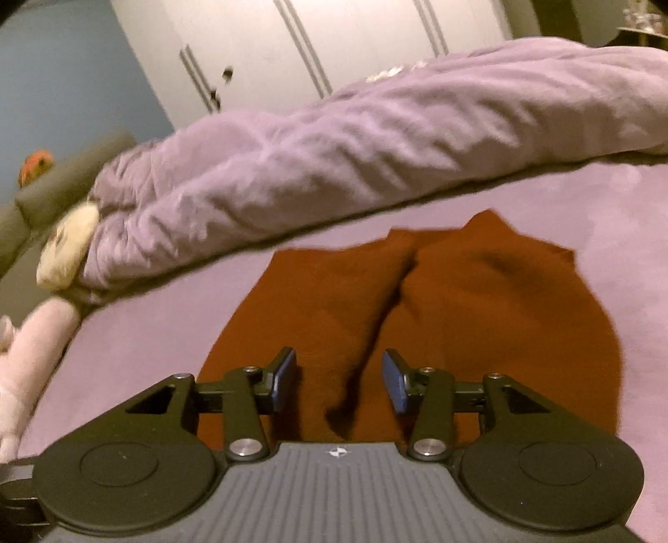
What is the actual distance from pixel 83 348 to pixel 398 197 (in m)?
0.71

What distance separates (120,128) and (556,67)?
7.776ft

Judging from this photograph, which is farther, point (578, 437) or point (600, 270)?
point (600, 270)

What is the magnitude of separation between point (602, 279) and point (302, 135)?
16.50 inches

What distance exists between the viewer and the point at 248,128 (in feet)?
2.28

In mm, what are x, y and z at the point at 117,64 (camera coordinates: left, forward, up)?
(1678, 1459, 1657)

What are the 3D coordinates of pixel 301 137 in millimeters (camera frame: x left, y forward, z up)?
(54, 422, 213)

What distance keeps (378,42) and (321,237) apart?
181.9 cm

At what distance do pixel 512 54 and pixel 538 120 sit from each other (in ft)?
1.19

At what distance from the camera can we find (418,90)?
35.6 cm

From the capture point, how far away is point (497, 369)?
0.16 metres

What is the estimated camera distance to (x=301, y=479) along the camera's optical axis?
0.05 metres

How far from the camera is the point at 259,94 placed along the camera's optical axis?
183.5cm

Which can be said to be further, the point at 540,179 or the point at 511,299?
the point at 540,179

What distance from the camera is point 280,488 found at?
46 mm

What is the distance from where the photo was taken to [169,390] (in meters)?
0.08

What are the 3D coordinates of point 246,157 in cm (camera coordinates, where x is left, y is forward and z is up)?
(14.9, 46.5, 20.3)

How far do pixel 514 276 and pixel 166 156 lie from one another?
86.0 centimetres

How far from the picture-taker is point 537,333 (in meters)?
0.17

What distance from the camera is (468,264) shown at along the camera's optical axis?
8.85 inches

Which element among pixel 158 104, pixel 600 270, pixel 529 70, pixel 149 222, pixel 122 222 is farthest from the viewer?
pixel 158 104

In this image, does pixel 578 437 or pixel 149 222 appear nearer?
pixel 578 437

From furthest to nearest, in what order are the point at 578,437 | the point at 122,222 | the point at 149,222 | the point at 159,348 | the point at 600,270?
the point at 122,222 → the point at 149,222 → the point at 159,348 → the point at 600,270 → the point at 578,437
